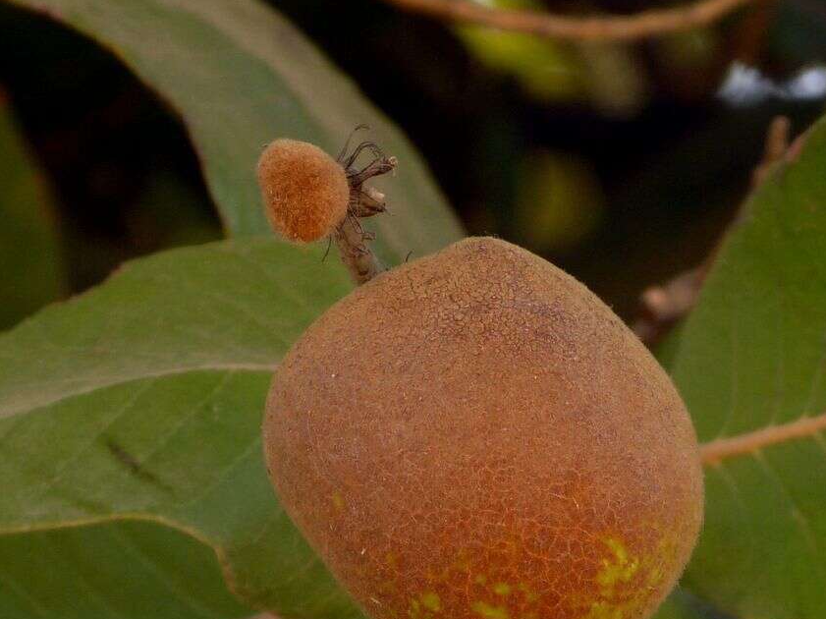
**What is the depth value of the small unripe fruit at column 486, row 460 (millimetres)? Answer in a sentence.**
The small unripe fruit at column 486, row 460 has a depth from the camera of 193 mm.

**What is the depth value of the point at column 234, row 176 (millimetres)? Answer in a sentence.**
The point at column 234, row 176 has a depth from the camera of 252 mm.

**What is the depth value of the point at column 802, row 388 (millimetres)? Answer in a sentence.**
The point at column 802, row 388 has a depth from the camera of 252 mm.

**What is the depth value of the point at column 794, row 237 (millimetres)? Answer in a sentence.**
The point at column 794, row 237 has a depth from the camera of 252 mm.

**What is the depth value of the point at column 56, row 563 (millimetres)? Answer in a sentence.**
The point at column 56, row 563 has a depth from the camera of 257 mm.

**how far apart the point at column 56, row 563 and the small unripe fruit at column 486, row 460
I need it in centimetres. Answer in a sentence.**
From the point at column 56, row 563 to the small unripe fruit at column 486, row 460 it is 8.0 cm.

